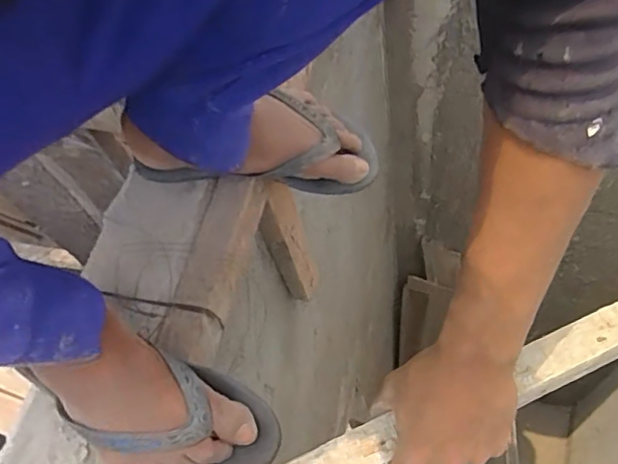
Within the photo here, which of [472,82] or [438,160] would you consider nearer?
[472,82]

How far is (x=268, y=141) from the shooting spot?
24.19 inches

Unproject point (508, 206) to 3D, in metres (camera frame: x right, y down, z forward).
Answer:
(0.120, -0.016, 0.328)

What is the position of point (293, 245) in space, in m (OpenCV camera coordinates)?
(-0.014, 0.021, 0.789)

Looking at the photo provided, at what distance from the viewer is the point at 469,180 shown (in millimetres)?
1649

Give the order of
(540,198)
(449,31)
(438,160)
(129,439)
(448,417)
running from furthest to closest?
(438,160), (449,31), (129,439), (448,417), (540,198)

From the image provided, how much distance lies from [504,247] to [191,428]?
0.943 ft

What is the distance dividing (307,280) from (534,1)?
0.628 meters

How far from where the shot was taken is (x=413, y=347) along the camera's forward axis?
7.195 feet

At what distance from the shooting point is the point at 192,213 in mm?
620

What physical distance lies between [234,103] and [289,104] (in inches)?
4.75

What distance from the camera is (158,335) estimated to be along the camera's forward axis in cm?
55.3

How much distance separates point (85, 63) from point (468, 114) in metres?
1.149

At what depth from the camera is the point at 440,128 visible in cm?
152.1

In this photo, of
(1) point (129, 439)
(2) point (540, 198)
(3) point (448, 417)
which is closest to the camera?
(2) point (540, 198)

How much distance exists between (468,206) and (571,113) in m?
1.510

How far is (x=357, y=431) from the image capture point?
0.419 metres

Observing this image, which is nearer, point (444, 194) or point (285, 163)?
point (285, 163)

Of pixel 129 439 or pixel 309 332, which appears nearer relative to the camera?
pixel 129 439

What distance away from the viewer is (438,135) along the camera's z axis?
1.544m

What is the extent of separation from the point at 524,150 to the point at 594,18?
73 mm

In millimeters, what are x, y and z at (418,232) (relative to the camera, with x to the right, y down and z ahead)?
(396, 5, 1993)

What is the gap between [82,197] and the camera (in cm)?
240.1
